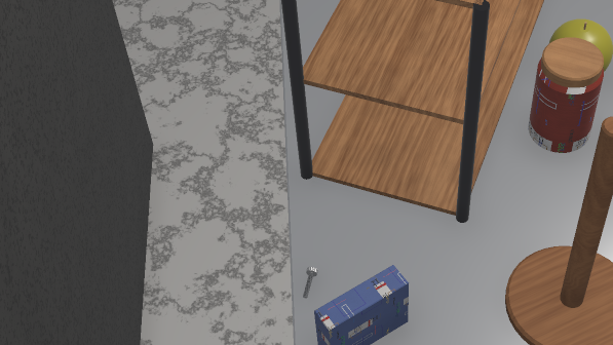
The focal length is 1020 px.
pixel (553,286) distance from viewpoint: 1032 millimetres
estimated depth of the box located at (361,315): 967 millimetres
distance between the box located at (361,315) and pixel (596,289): 251 millimetres
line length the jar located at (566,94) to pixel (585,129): 73 millimetres
